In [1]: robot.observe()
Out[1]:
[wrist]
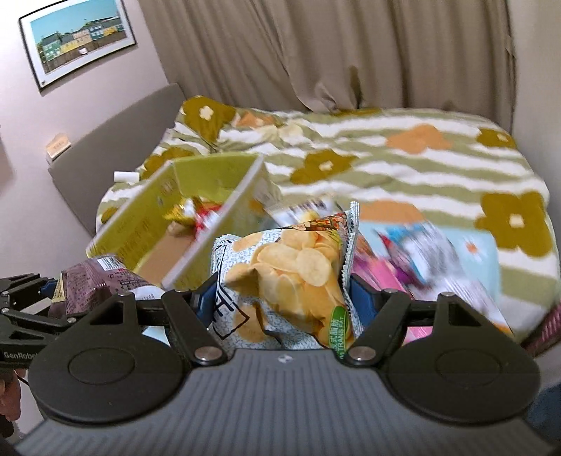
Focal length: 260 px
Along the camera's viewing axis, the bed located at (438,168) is 0.776 m out.
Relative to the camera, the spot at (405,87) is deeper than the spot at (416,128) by 0.185 m.
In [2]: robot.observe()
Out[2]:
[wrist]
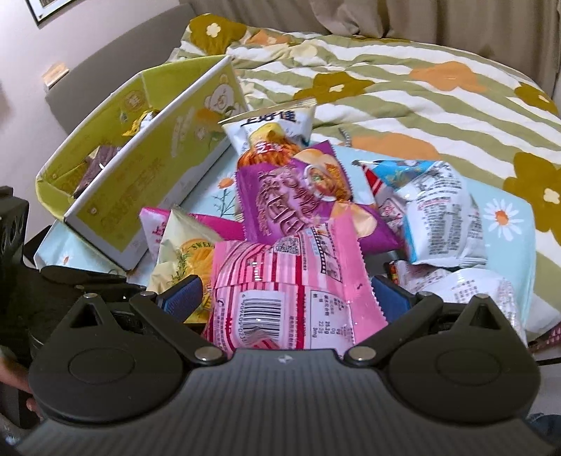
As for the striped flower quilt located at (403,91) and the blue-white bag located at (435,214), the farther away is the striped flower quilt.
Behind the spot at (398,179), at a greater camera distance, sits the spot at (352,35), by 0.756 m.
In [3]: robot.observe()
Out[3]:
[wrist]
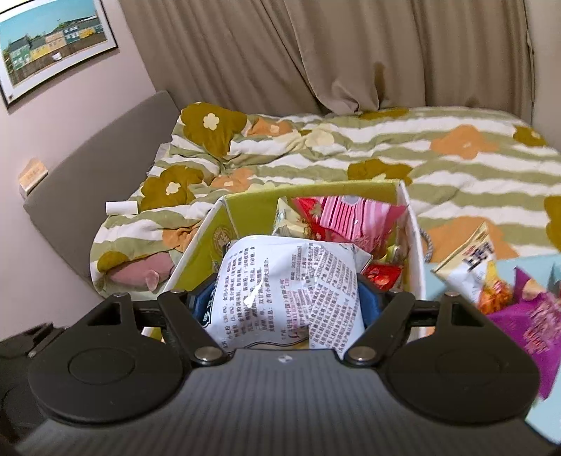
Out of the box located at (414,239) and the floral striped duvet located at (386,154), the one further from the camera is the floral striped duvet.
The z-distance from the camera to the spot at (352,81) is 1.080 m.
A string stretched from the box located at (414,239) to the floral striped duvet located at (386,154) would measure 0.711 m.
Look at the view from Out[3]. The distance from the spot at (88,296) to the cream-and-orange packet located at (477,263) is 1.401 m.
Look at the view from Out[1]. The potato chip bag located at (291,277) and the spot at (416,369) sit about 0.066 m from each other.
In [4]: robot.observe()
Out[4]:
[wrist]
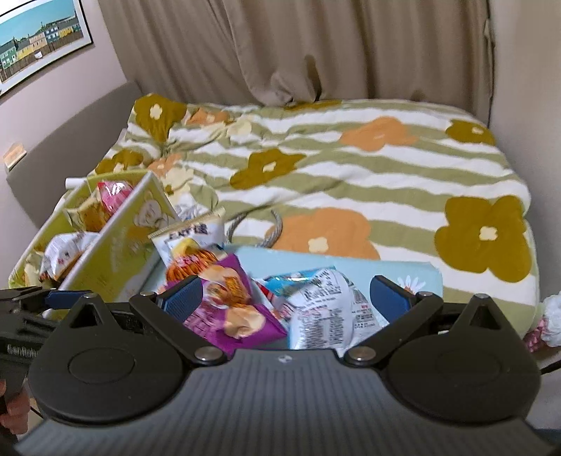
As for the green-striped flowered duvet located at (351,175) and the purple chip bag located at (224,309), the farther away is the green-striped flowered duvet.
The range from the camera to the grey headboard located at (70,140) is 1.029 m.
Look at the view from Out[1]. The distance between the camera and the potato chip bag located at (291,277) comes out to 0.106 m.
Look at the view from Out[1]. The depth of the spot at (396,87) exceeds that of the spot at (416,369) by 1.089 m.
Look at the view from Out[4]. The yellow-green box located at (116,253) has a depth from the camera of 0.313 m.
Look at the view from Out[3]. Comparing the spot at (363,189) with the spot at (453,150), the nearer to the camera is the spot at (363,189).
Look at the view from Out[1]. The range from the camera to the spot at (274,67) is 1.322 m.
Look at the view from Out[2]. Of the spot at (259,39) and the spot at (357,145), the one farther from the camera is the spot at (259,39).
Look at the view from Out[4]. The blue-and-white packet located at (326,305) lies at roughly 0.224 m from the camera.
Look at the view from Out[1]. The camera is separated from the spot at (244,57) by 1.333 m.
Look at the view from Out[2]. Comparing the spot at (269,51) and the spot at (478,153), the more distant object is the spot at (269,51).
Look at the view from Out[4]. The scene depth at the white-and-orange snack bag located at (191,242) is 0.319 m.
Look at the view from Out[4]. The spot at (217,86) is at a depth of 1.379 m.
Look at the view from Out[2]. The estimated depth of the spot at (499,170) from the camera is 0.435 m.
